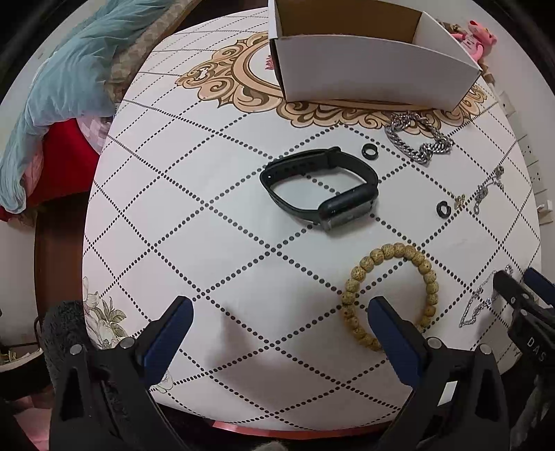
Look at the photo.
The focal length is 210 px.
1. From this vantage point, how far off is the point at [149, 218]?
A. 25.7 centimeters B. 16.4 centimeters C. 6.7 centimeters D. 10.5 centimeters
B
2. From this vantage point, how far off is the point at [197, 168]?
A. 32.2 centimeters B. 16.3 centimeters
B
3. From this vantage point, how far off is the point at [227, 58]?
A. 105.5 centimeters B. 18.5 centimeters C. 33.0 centimeters D. 59.0 centimeters
B
4. From this vantage point, how far off is the point at [162, 265]?
A. 30.3 centimeters B. 8.0 centimeters C. 15.6 centimeters D. 4.1 centimeters
C
5. From this vantage point, how far off is the point at [158, 296]?
A. 1.5 centimeters B. 7.1 centimeters C. 3.3 centimeters D. 15.3 centimeters
D
6. From this vantage point, how far off is the point at [190, 194]?
A. 16.1 centimeters B. 23.0 centimeters C. 33.0 centimeters D. 47.3 centimeters
A
7. Tell me how far into the scene the point at [231, 202] sits, measured from the camera.
A. 24.7 centimeters B. 63.3 centimeters C. 39.5 centimeters D. 15.4 centimeters
D
